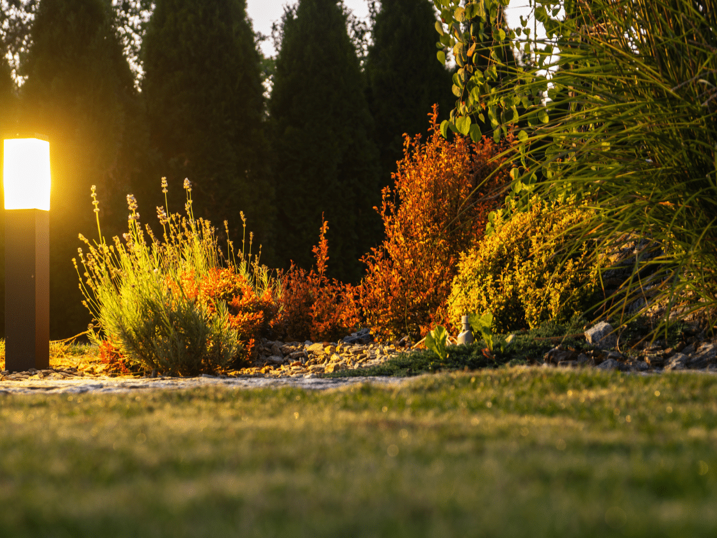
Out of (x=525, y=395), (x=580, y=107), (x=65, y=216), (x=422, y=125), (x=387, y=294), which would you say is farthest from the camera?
(x=422, y=125)

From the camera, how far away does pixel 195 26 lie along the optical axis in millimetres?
11899

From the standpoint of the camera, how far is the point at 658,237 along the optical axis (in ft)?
12.5

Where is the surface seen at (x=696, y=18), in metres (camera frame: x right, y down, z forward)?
(1.79, -1.33, 3.64)

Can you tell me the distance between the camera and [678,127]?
11.6 ft

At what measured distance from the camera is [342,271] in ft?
43.8

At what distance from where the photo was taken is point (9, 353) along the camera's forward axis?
17.8 feet

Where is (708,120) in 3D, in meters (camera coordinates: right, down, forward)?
(1.81, -0.77, 3.54)

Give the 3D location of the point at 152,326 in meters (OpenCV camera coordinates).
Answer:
(-1.50, 0.42, 5.32)

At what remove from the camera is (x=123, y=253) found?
5784mm

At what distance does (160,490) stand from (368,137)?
1332 cm

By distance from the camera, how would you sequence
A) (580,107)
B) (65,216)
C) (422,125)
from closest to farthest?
1. (580,107)
2. (65,216)
3. (422,125)

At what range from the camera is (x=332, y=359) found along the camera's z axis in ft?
19.8

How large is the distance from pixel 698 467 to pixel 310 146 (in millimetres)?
12053

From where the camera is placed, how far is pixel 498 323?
217 inches

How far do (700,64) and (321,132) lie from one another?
1009cm

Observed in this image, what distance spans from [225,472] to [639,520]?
0.95 metres

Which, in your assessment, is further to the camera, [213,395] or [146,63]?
[146,63]

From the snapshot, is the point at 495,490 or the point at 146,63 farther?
the point at 146,63

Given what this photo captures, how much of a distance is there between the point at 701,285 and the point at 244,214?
9.00m

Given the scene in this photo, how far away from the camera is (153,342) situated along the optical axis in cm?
525

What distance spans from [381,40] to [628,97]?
11885mm
